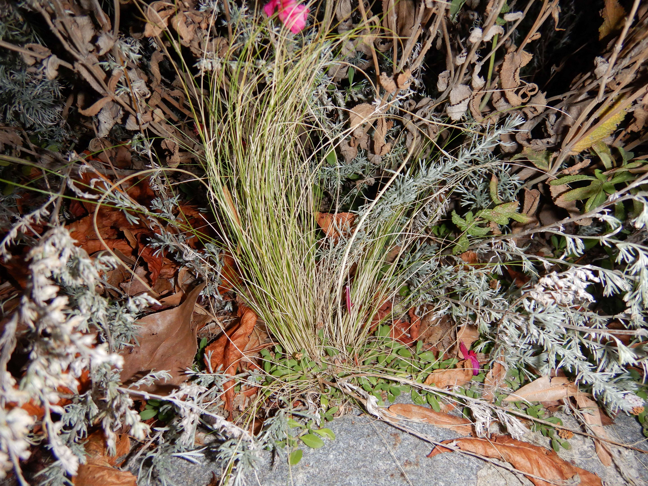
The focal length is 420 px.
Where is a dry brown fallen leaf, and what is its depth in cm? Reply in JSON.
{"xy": [231, 351], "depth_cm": 42.3}
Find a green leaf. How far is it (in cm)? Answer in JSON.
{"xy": [571, 179], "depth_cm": 40.4}
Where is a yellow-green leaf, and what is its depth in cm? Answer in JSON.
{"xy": [601, 129], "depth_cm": 39.1}
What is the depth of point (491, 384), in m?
0.42
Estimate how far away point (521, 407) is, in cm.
41.8
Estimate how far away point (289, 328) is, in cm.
42.5
